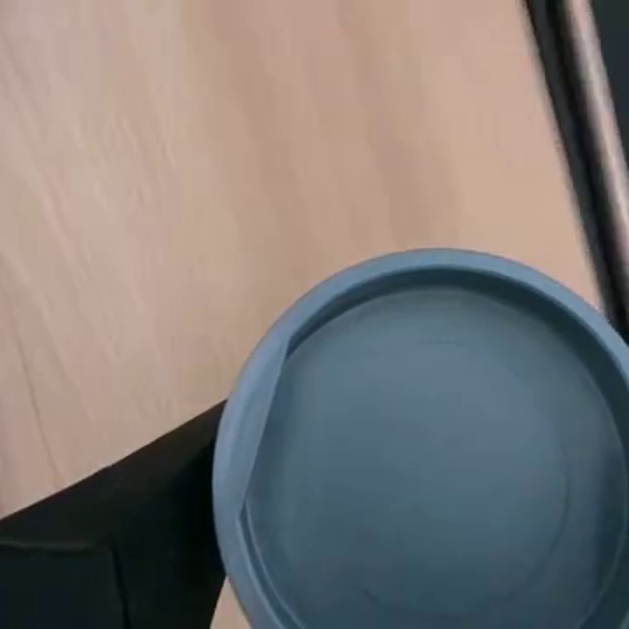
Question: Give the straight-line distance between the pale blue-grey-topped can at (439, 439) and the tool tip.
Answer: 2.3 centimeters

